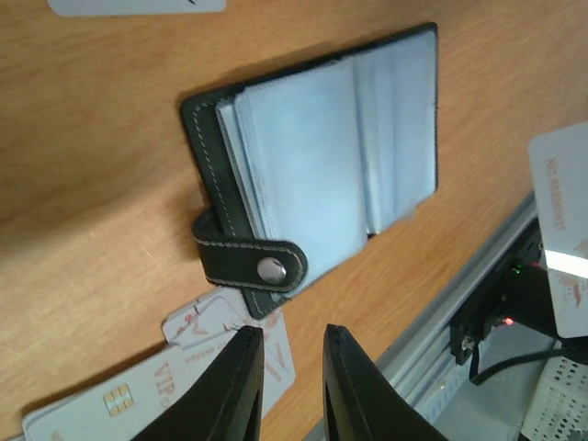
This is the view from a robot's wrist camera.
Query: If the white VIP credit card near (558, 153) were turned to face away from the round metal snap, which way would it face in the image, left or right?
Result: right
Query: After mirroring the image horizontally, which of the two has the smaller x coordinate, the white VIP credit card near (558, 153) or the round metal snap?
Result: the white VIP credit card
Query: If this image were a map with north pointing down, which of the round metal snap or the white VIP credit card near (558, 153) would lie further north?
Result: the round metal snap
